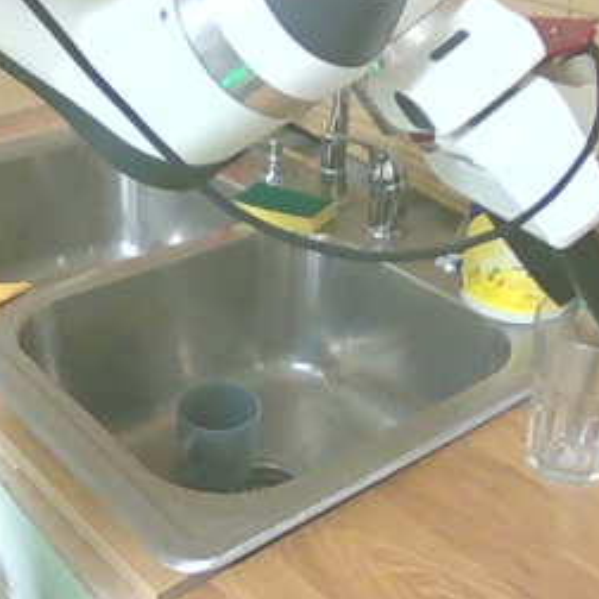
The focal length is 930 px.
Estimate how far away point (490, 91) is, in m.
0.436
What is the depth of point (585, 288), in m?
0.517
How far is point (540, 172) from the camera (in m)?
0.443
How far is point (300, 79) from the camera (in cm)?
40.5
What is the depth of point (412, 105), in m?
0.458
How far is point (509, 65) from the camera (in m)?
0.432
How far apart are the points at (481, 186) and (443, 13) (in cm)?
10.1
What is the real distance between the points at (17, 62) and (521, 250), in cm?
33.3
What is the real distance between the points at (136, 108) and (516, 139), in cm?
17.9
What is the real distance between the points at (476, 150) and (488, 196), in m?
0.085
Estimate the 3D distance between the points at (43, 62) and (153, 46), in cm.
5.2
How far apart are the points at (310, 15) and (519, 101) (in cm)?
12.0
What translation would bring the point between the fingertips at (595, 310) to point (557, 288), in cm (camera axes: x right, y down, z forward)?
-1.4, -1.8, 3.4
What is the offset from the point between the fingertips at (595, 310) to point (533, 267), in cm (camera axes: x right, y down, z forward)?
-3.2, -3.1, 2.6
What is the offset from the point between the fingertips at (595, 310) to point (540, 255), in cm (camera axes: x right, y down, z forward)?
-2.8, -3.8, 2.4
